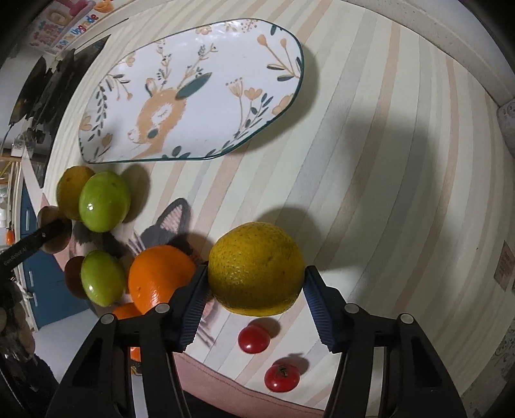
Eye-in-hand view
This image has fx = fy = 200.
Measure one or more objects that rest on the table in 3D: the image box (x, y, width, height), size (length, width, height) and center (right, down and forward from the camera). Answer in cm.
1. red cherry tomato: [238, 324, 32, 30], [2.3, 2.2, 2.1], [-0.2, 10.0, 13.4] cm

